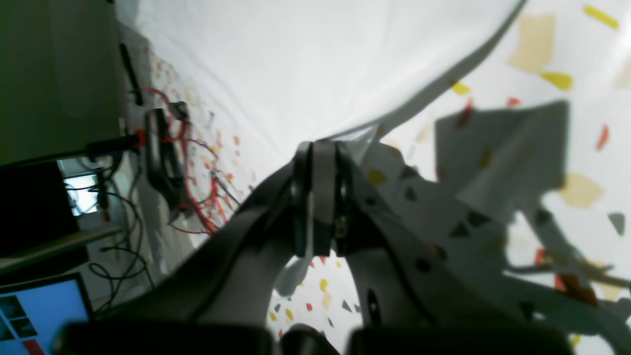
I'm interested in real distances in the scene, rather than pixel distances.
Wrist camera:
- Say how far the point at <277, 184> is from the point at <259, 177>.
- 0.159 metres
- Next, the distance between the point at <241, 67> and the point at <548, 260>.
- 0.237 metres
- Judge whether the point at <277, 184> lies more than 0.2 metres away from the camera. Return a boolean.
- false
- Need the farther of the point at <548, 260> and the point at <237, 226> from the camera.
- the point at <548, 260>
